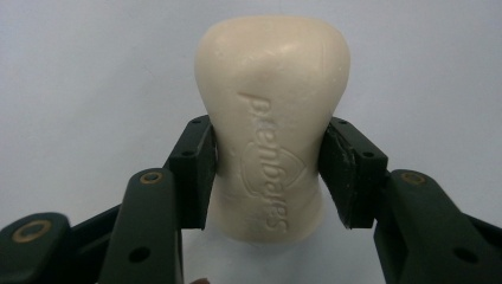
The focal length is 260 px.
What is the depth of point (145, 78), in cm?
14.0
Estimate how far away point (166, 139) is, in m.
0.136
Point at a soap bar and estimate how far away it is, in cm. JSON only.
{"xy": [272, 59], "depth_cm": 7.6}
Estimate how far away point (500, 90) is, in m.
0.140
